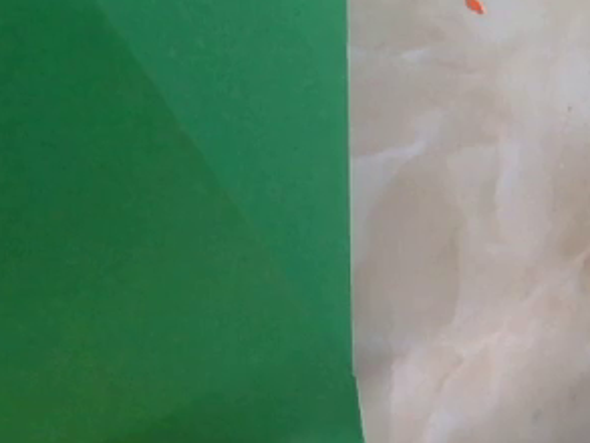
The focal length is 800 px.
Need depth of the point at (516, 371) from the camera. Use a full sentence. Relative to the camera, the point at (516, 371) sits at a depth of 13.1 centimeters.
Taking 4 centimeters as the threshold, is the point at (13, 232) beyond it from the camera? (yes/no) Yes.
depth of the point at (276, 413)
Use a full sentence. In camera coordinates, the point at (276, 413) has a depth of 9.4 centimeters.
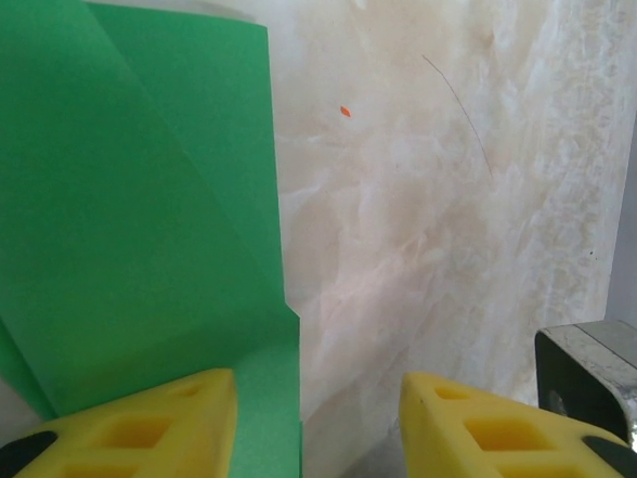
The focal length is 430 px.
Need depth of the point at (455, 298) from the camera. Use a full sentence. Relative to the camera, the point at (455, 298) sits at a depth of 18.3 centimeters.
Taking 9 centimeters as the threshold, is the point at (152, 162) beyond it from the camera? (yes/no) No.
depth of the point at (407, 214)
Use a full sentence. In camera coordinates, the point at (407, 214) has a depth of 14.4 centimeters.
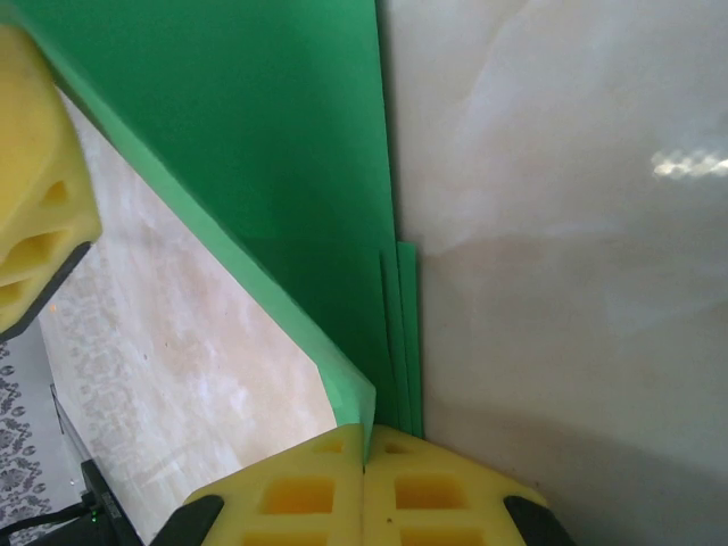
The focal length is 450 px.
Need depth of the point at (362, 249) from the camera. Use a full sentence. Relative to the camera, the point at (362, 249) sits at a depth of 7.9 centimeters.
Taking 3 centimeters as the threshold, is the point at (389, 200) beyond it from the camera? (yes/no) Yes.
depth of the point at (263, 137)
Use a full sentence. In camera coordinates, the point at (263, 137) has a depth of 7.9 centimeters.
